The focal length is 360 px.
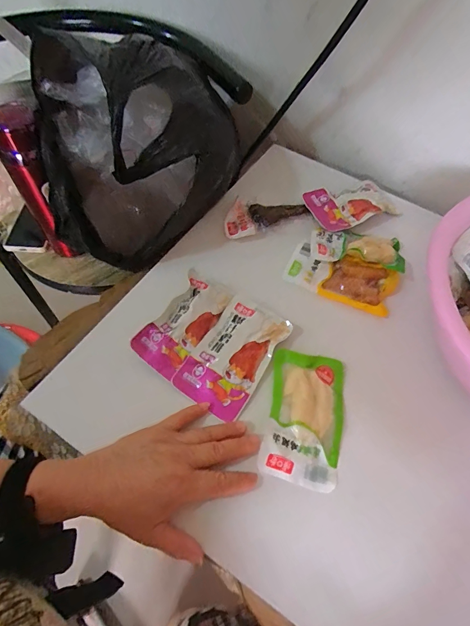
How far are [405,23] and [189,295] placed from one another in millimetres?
414

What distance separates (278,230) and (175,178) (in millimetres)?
154

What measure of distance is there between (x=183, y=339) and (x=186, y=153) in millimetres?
222

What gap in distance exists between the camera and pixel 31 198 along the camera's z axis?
511 millimetres

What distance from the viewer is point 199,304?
42.7cm

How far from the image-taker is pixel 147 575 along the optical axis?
0.700m

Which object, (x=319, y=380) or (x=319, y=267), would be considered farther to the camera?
(x=319, y=267)

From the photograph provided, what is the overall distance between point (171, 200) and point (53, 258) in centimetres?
26.9

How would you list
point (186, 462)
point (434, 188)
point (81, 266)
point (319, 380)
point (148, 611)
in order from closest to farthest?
point (186, 462), point (319, 380), point (434, 188), point (81, 266), point (148, 611)

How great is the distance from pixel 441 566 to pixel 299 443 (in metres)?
0.156

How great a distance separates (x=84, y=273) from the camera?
0.606 m

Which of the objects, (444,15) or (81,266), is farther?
(81,266)

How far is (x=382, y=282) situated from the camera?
0.467m

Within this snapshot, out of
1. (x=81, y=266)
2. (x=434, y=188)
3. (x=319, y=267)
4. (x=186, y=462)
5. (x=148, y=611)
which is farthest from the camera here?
(x=148, y=611)

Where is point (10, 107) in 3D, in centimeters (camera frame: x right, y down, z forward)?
(-29.3, -26.8, 47.3)

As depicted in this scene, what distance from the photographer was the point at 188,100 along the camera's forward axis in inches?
16.95

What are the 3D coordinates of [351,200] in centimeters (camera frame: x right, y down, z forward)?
(16.8, -16.3, 52.5)

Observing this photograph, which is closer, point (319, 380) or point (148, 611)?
point (319, 380)

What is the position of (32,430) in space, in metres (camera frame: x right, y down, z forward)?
(-0.239, 0.140, 0.430)

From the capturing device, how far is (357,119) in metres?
0.546

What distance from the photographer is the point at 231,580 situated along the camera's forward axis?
331 millimetres

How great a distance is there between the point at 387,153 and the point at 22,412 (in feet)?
2.033

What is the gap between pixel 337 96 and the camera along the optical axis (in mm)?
534
